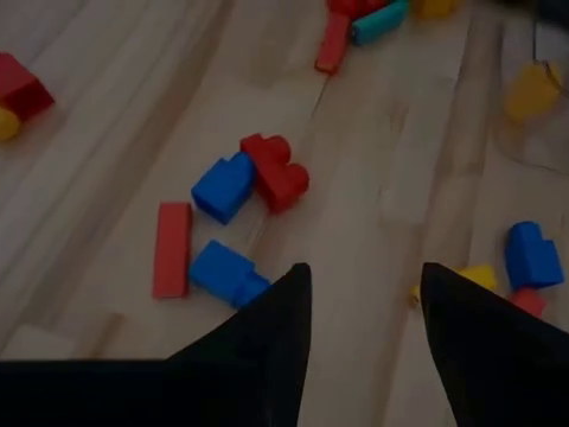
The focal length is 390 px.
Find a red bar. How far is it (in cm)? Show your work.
Pixel: (171, 247)
Edge pixels: (169, 298), (176, 202)
Size in pixels = sqrt((176 - 169)^2 + (298 - 202)^2) = 96 px
True size ≈ 7.7 cm
Depth = focal length * true size / size in pixels = 390 * 7.7 / 96 = 31.3 cm
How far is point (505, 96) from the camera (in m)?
0.443
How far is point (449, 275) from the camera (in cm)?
9.6
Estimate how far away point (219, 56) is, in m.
0.393
